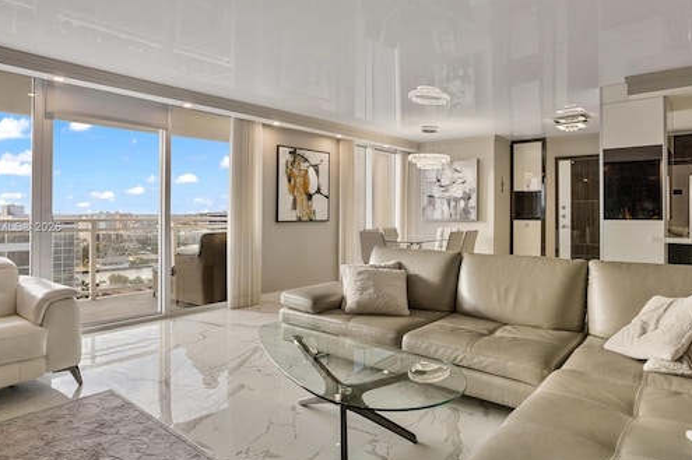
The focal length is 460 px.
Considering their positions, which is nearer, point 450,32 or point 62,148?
point 450,32

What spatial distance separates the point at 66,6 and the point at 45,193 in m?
1.92

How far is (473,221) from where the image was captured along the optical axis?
328 inches

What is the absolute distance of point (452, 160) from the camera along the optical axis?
844 centimetres

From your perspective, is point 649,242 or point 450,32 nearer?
point 450,32

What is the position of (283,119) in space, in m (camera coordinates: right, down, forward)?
(-0.81, -1.41, 5.82)

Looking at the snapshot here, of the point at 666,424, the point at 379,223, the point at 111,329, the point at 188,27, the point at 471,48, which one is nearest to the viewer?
the point at 666,424

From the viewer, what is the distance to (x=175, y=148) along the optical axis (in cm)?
513

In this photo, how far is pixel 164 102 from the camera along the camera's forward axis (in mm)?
4837

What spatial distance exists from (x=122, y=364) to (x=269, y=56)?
2724mm

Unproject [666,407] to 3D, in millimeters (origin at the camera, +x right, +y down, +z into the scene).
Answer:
(1242, 690, 1835)

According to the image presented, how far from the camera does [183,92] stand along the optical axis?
15.4ft

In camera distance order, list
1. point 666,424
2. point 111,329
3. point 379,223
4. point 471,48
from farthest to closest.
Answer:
1. point 379,223
2. point 111,329
3. point 471,48
4. point 666,424

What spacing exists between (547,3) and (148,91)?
3.53m

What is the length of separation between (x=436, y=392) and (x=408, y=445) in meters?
0.45

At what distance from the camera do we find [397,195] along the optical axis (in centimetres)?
864

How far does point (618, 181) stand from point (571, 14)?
2.19 metres

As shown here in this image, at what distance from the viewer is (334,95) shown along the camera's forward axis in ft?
16.7

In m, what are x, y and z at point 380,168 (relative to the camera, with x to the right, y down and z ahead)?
(0.62, -1.11, 8.29)

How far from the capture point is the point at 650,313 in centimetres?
252

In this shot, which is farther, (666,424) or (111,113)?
(111,113)

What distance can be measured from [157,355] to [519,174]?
720 centimetres

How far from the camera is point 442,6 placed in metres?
2.96
